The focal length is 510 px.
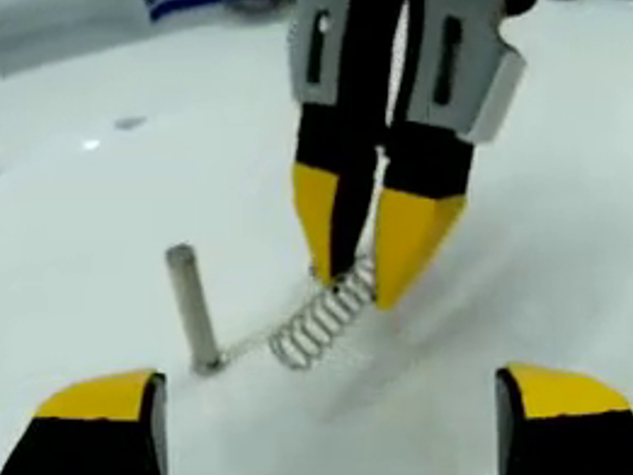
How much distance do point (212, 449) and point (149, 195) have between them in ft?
0.75

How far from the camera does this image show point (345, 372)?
0.21 metres

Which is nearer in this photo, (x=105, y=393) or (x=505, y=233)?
(x=105, y=393)

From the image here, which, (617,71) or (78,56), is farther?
(78,56)

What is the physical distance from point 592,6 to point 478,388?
4.344 ft

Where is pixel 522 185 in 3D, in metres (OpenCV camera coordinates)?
(0.141, -0.032, 0.331)

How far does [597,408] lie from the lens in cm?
8.4

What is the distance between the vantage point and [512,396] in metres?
0.10

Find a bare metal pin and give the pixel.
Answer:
(185, 306)

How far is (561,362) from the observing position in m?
0.20

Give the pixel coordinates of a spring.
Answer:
[318, 316]

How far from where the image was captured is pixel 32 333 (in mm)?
231

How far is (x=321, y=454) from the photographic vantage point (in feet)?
0.57

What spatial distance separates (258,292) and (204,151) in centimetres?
20.5

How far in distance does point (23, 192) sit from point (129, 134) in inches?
5.37

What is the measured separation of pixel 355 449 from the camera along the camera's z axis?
0.17 metres

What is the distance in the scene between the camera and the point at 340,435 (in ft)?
0.59

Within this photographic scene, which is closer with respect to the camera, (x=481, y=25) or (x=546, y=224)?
(x=481, y=25)

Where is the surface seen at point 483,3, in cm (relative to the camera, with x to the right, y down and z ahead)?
(4.9, -6.6, 13.1)
